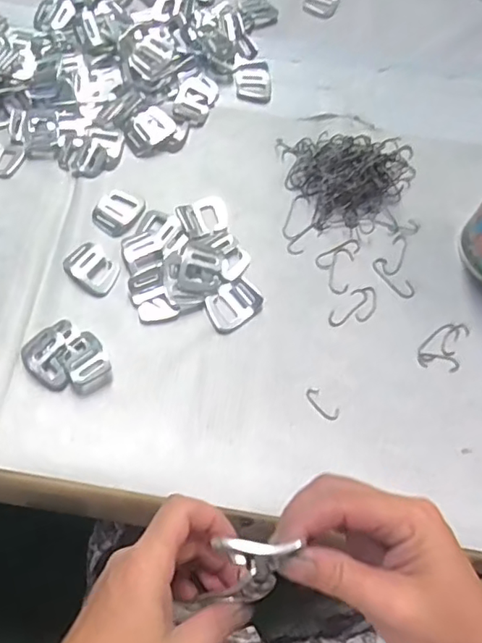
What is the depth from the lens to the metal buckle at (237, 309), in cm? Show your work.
Edges: (211, 324), (257, 288)
Physical size parallel to the image plane ≈ 4.7 cm
Size in pixels = √((257 − 211)² + (324 − 288)²) = 58 px
Focal length ≈ 560 px
Distance = focal length × physical size / size in pixels = 560 × 4.7 / 58 = 45.4 cm
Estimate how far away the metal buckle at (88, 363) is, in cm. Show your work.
Edges: (87, 331), (87, 395)
Physical size parallel to the image plane ≈ 4.9 cm
Size in pixels = 395 − 331 = 64 px
Distance = focal length × physical size / size in pixels = 560 × 4.9 / 64 = 42.9 cm
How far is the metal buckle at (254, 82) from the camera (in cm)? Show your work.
Edges: (254, 60), (253, 103)
Physical size parallel to the image plane ≈ 4.2 cm
Size in pixels = √((254 − 253)² + (103 − 60)²) = 43 px
Distance = focal length × physical size / size in pixels = 560 × 4.2 / 43 = 54.7 cm
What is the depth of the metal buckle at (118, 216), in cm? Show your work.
Edges: (130, 194), (105, 232)
Physical size parallel to the image plane ≈ 4.1 cm
Size in pixels = √((130 − 105)² + (232 − 194)²) = 45 px
Distance = focal length × physical size / size in pixels = 560 × 4.1 / 45 = 51.0 cm
